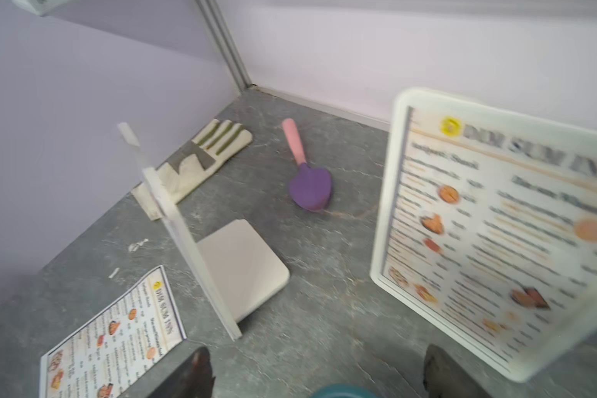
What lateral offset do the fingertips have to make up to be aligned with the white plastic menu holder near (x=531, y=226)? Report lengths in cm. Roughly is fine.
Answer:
Right: 14 cm.
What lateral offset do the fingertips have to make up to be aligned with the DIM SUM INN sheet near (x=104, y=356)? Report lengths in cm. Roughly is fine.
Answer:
Left: 30 cm.
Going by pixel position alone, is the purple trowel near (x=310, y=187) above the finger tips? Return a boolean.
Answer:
True.
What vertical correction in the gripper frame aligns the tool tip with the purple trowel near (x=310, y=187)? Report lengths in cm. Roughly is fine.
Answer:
Down: 7 cm.
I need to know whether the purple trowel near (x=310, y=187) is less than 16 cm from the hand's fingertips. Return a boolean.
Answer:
False
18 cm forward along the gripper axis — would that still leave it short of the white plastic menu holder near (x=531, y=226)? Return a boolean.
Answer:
False
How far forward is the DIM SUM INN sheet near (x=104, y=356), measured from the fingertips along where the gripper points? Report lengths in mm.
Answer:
181 mm.
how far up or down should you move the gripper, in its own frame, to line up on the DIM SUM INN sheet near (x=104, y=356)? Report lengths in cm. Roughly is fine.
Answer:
Down: 24 cm.
